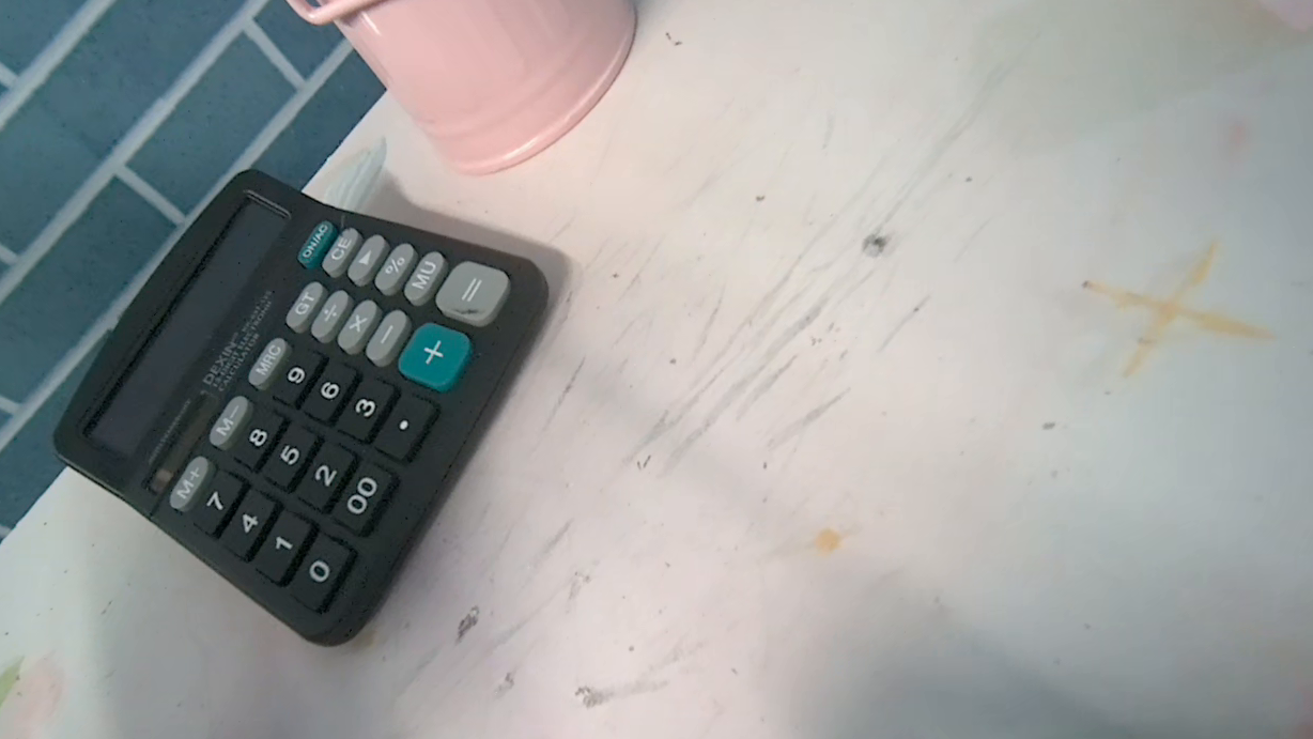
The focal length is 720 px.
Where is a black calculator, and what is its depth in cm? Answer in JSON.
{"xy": [313, 351], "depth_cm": 22.7}
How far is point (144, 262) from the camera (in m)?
0.370
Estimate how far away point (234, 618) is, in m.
0.228
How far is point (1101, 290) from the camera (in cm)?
14.7
